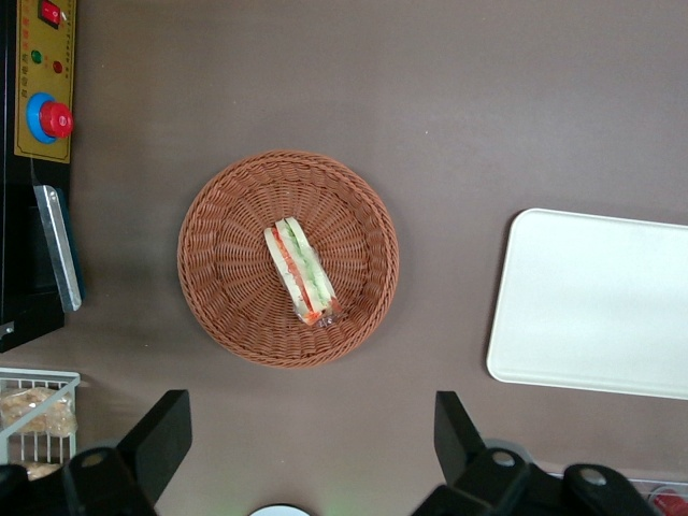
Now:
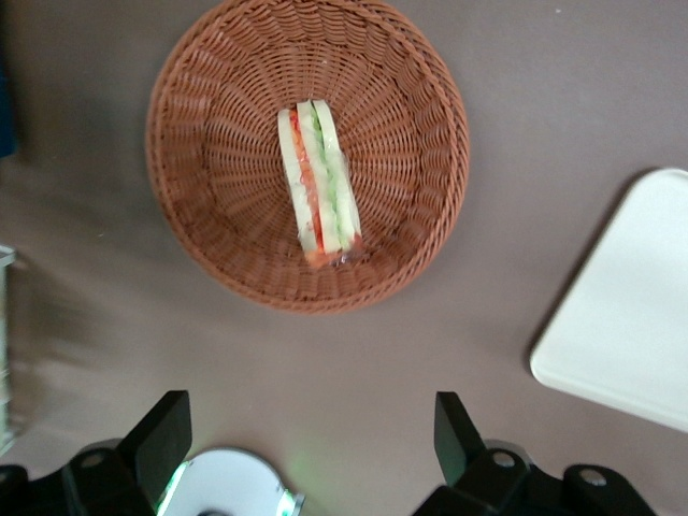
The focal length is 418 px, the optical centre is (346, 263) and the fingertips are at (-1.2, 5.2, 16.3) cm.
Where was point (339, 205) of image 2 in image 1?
[316, 281]
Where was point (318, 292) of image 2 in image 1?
[317, 348]
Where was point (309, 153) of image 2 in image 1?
[290, 252]
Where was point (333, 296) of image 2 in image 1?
[328, 347]
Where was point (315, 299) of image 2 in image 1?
[315, 353]
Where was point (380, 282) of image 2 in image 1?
[358, 329]
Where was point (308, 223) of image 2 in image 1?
[299, 297]
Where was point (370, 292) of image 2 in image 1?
[353, 339]
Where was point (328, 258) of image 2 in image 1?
[317, 317]
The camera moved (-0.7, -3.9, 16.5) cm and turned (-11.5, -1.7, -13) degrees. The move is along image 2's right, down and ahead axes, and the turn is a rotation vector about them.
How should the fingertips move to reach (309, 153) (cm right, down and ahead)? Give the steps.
In image 1: (290, 252)
Lens distortion: small
With the camera's turn undone = (290, 252) rotated by (11.5, 1.7, 13) degrees = (315, 156)
Parallax in x = 315 - 309 = 6 px, too small to triangulate
Depth by eye ≈ 35.3 cm
Right of the camera = (x - centre x) × depth / focal length = (309 - 346) × 35.3 / 418 = -3.1 cm
Down from the camera = (y - centre y) × depth / focal length = (153 - 263) × 35.3 / 418 = -9.3 cm
Offset = (right, down, depth) - fingertips = (-3.1, -9.3, 35.3) - (-1.2, 5.2, 16.3) = (-1.9, -14.5, 19.0) cm
Is that point where the fingertips would close? no
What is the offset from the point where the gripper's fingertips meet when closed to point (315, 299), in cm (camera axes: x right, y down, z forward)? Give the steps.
In image 1: (315, 353)
Lens distortion: small
With the camera's turn undone = (315, 353) rotated by (11.5, 1.7, 13) degrees = (318, 261)
Parallax in y = 261 - 299 = -38 px
Pixels from centre = 261 - 263 = -2 px
Depth = (focal length × move down - pixels from centre × move ahead) / parallax = (418 × (-3.9) - (-2) × 16.5) / (-38) = (-1630.2 - (-33)) / (-38) = -1597.2 / (-38) = 42.0 cm
Right of the camera = (x - centre x) × depth / focal length = (315 - 346) × 42.0 / 418 = -3.1 cm
Down from the camera = (y - centre y) × depth / focal length = (299 - 263) × 42.0 / 418 = 3.6 cm
Offset = (right, down, depth) - fingertips = (-3.1, 3.6, 42.0) - (-1.2, 5.2, 16.3) = (-1.9, -1.6, 25.7) cm
Is that point where the fingertips would close? no
